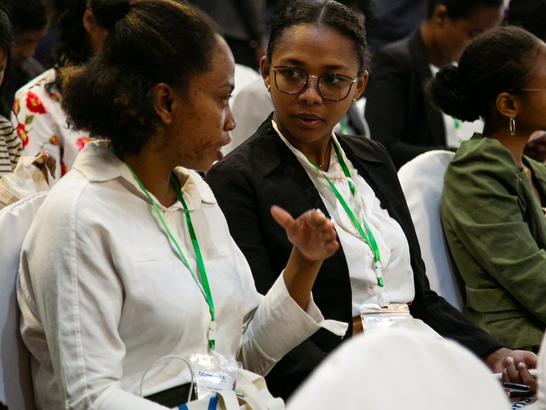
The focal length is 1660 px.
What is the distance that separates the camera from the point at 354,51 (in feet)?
15.5

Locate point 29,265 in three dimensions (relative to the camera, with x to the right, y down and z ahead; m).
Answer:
(-0.47, 0.12, 3.20)

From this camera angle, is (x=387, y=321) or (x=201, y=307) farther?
(x=387, y=321)

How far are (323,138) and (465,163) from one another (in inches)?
27.7

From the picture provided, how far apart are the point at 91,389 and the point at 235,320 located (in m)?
0.64

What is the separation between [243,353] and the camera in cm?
378

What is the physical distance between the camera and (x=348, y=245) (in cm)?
435

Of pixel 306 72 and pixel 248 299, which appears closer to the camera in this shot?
pixel 248 299

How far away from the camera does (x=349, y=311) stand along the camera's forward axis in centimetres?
421

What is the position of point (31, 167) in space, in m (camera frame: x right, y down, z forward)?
(-0.61, -0.10, 4.20)

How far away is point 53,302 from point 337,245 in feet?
2.40

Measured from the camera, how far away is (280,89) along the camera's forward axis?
15.1ft

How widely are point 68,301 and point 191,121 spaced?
0.64 m

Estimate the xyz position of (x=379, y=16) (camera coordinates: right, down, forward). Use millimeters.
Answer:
(631, -1119, 9870)

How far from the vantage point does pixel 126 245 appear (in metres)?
3.22

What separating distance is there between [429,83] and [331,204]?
1.44 metres

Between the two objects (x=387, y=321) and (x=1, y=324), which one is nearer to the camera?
(x=1, y=324)

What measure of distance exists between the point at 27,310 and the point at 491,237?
6.66ft

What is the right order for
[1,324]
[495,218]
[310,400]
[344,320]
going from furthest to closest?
1. [495,218]
2. [344,320]
3. [1,324]
4. [310,400]

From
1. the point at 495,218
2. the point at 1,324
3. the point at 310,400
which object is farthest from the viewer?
the point at 495,218

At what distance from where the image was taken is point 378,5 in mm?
11001

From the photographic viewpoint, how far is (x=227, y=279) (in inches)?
142

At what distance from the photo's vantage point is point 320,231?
11.5ft
